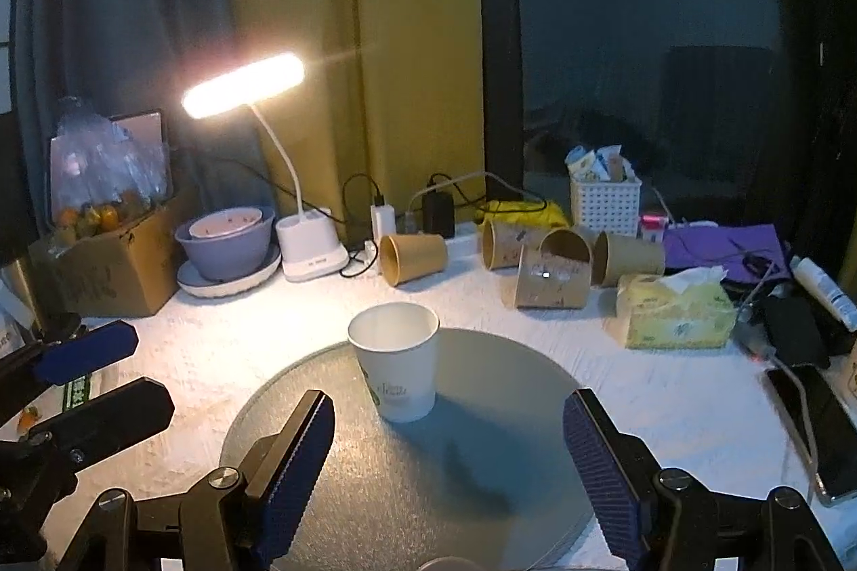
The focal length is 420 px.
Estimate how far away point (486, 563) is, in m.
0.213
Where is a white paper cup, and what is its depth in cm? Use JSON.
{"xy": [395, 362], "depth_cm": 29.3}
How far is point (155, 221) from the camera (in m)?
0.499
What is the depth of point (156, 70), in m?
0.512
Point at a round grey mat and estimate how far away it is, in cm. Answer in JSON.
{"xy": [522, 492], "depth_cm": 26.1}
